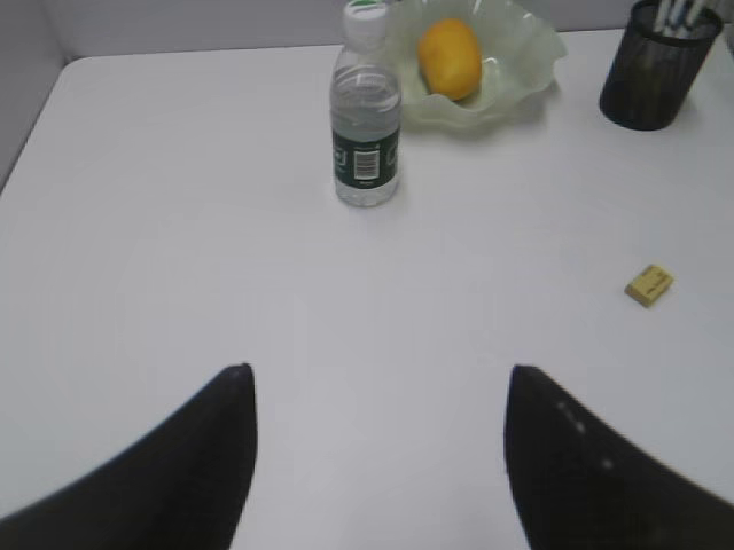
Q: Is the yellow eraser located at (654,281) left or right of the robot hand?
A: right
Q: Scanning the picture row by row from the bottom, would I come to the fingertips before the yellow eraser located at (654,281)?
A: yes
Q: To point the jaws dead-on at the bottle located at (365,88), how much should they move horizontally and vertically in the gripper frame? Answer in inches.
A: left: 0.2 in; up: 1.4 in
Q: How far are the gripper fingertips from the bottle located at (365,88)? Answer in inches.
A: around 13.8 in
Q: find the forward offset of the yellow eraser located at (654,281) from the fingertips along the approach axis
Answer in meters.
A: around 0.304 m
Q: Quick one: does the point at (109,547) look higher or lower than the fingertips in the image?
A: lower
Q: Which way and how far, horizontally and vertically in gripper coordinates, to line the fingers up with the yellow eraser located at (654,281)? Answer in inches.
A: right: 8.6 in; down: 4.2 in
